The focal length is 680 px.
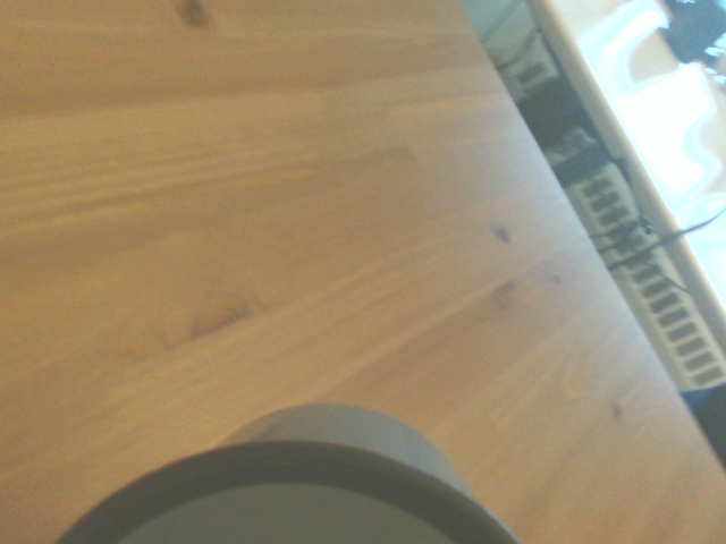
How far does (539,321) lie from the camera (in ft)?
1.61

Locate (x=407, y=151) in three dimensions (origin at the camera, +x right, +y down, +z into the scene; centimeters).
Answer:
(3.2, -8.5, 45.4)

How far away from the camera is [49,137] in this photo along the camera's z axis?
0.893 feet

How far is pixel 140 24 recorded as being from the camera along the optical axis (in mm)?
328

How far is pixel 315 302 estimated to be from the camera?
343 millimetres

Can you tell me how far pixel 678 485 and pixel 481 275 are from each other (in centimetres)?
24.9

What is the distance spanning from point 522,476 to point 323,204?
19.8 cm

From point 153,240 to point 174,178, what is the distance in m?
0.04

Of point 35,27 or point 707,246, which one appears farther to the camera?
point 707,246

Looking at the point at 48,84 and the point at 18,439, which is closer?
the point at 18,439

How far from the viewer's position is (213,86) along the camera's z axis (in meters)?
0.35

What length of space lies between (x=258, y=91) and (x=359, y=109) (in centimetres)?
8.1

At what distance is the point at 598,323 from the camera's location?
555 mm

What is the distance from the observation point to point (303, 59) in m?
0.41

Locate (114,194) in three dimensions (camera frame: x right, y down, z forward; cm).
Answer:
(-10.0, -3.5, 28.2)

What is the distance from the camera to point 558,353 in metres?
0.49

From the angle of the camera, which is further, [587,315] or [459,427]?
[587,315]
